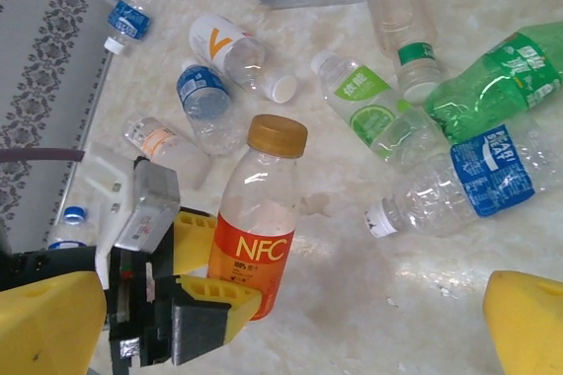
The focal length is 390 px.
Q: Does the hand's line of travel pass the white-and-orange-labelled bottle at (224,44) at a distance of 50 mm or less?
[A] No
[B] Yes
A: A
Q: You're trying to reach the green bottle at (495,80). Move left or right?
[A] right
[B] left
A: A
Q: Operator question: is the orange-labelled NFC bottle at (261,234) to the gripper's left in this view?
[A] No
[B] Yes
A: B
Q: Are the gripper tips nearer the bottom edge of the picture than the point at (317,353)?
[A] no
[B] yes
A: A
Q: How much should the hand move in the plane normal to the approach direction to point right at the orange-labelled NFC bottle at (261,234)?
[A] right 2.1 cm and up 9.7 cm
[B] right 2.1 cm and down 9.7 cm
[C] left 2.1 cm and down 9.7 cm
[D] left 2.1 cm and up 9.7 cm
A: C
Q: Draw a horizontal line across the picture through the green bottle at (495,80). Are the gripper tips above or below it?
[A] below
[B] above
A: A
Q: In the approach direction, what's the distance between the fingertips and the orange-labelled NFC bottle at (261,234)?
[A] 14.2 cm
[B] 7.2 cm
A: A
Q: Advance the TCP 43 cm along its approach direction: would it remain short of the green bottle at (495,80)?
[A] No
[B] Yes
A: A
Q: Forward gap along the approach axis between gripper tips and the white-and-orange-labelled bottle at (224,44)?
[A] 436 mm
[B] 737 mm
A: A
